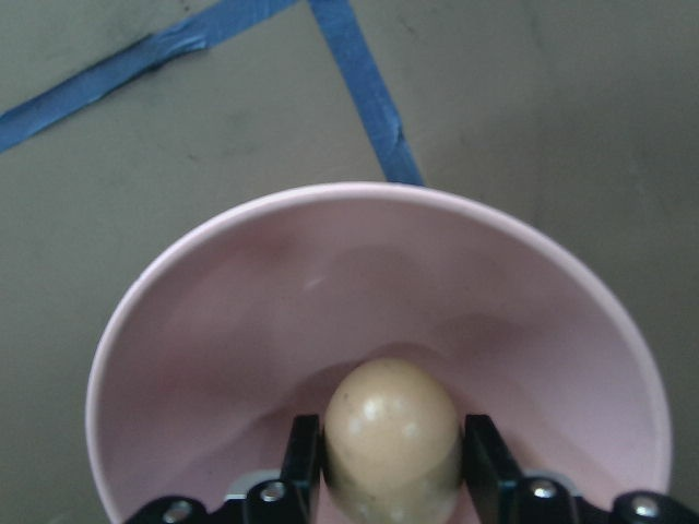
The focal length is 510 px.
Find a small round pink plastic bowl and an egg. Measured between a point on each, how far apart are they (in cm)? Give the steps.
Small round pink plastic bowl: at (234, 337), depth ≈ 16.0 cm
Egg: at (391, 472), depth ≈ 13.2 cm
Offset in the image plane ≈ 5.7 cm
Depth offset = 16.0 - 13.2 = 2.8 cm
Distance = sqrt(offset in the image plane^2 + depth offset^2) = sqrt(5.7^2 + 2.8^2) = 6.4 cm
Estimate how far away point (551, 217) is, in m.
0.153
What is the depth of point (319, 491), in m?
0.142
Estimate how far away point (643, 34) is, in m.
0.138
